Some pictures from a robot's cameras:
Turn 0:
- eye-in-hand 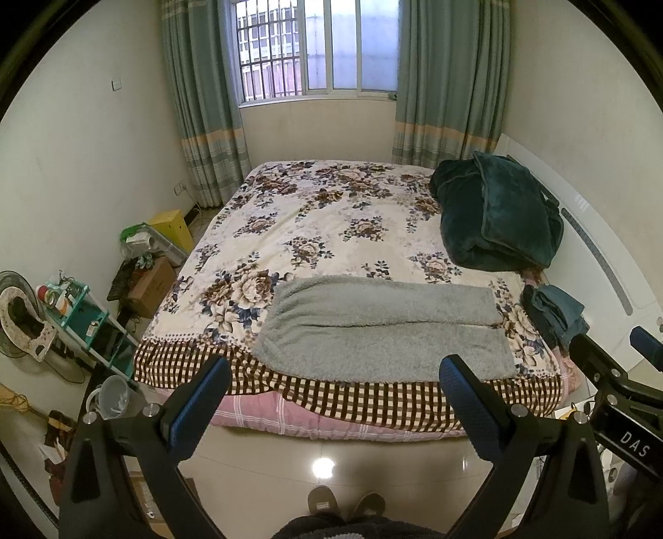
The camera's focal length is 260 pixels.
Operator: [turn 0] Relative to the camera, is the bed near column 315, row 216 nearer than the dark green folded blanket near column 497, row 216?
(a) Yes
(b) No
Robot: b
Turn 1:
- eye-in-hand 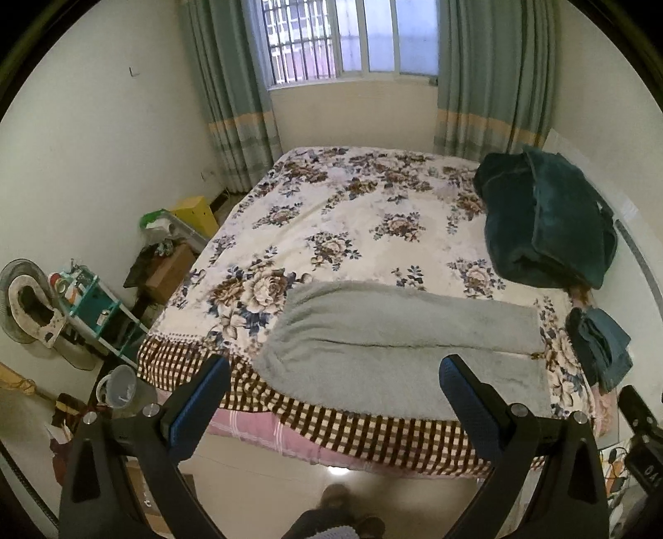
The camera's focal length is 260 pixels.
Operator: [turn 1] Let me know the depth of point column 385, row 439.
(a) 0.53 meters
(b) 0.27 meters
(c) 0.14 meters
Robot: a
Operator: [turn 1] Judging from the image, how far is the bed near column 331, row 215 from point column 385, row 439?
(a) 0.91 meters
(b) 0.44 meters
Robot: a
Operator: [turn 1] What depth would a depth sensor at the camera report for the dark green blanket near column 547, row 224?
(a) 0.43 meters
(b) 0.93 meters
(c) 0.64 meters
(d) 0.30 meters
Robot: c
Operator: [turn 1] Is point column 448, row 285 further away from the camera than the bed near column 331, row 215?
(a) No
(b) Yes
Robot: a
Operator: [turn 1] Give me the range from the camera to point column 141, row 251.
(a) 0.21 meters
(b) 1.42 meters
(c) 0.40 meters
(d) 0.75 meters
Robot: b
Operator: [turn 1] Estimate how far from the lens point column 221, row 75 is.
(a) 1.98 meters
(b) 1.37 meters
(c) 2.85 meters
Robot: b
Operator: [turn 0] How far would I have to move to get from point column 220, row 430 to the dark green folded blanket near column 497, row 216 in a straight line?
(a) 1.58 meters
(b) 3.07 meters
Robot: a
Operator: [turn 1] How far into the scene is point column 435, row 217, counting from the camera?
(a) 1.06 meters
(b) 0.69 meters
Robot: a
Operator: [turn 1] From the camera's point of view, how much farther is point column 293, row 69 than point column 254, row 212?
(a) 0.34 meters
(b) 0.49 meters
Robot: a
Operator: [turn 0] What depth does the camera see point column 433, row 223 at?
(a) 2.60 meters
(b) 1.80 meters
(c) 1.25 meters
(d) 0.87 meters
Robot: c
